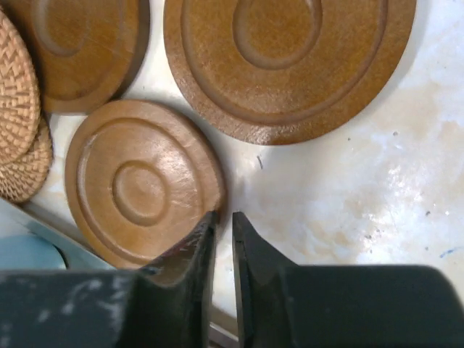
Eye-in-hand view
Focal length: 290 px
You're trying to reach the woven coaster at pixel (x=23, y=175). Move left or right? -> Should be left.
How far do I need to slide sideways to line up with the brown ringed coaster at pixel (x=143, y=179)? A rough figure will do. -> 5 cm left, roughly.
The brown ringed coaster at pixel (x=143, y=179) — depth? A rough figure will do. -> 17 cm or so.
